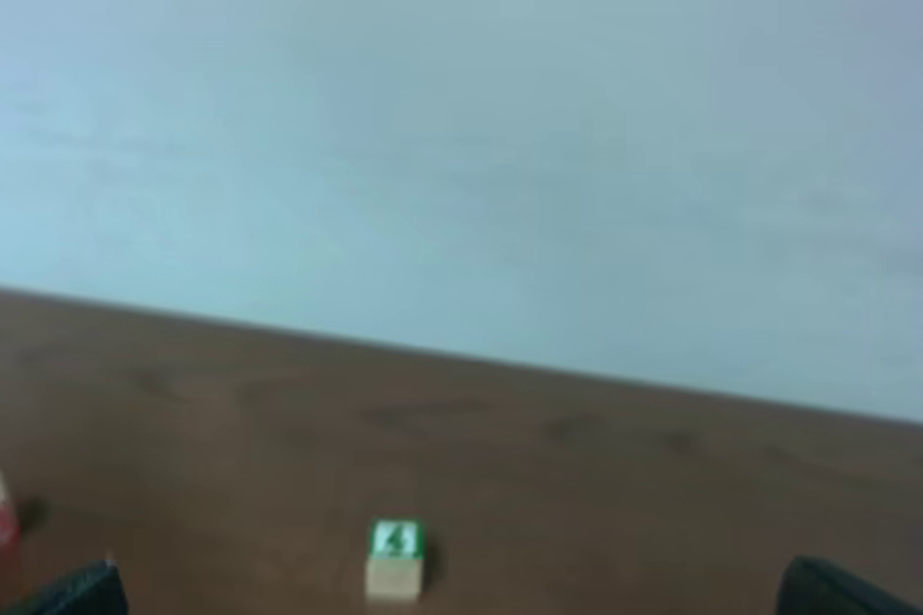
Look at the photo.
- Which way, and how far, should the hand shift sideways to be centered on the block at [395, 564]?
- Left by 2.7 cm.
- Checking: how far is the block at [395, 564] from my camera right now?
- About 36.6 cm.
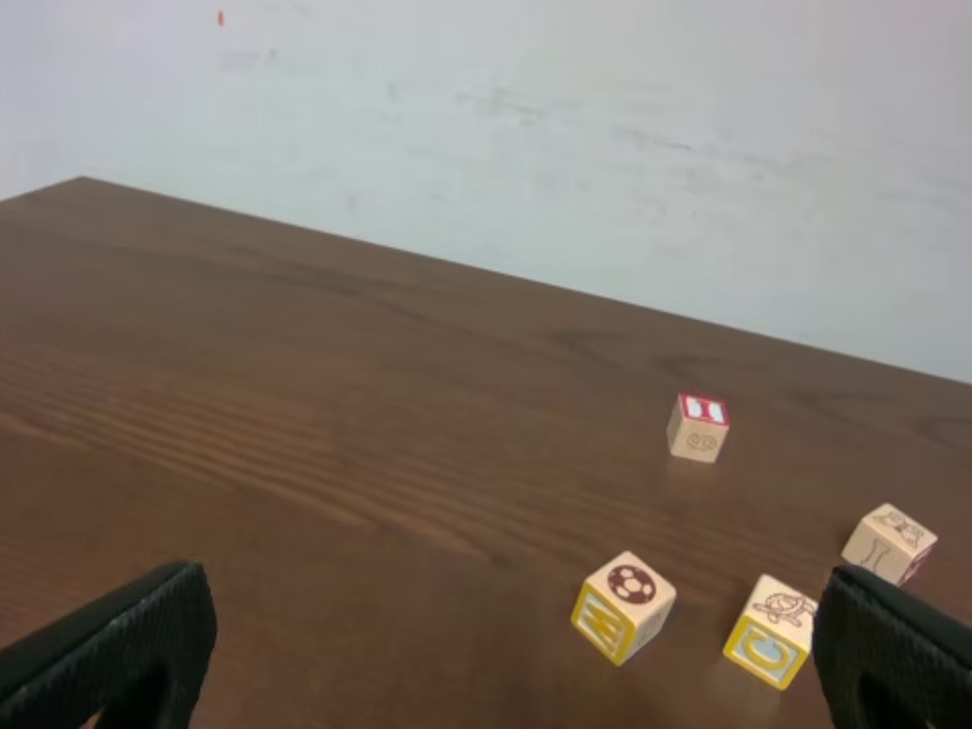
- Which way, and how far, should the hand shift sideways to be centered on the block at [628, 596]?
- Right by 5.1 cm.
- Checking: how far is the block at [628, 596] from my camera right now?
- About 28.0 cm.
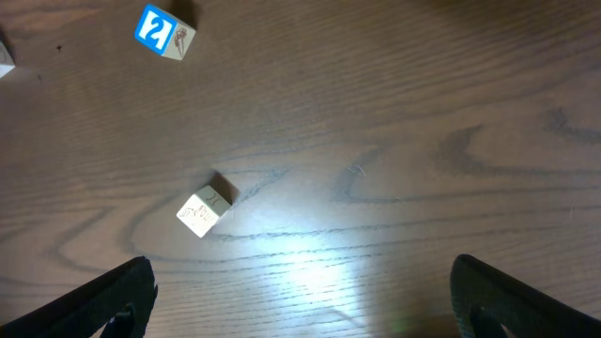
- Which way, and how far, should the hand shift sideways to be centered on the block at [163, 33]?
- Left by 10.7 cm.
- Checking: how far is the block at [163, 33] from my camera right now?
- About 23.8 cm.
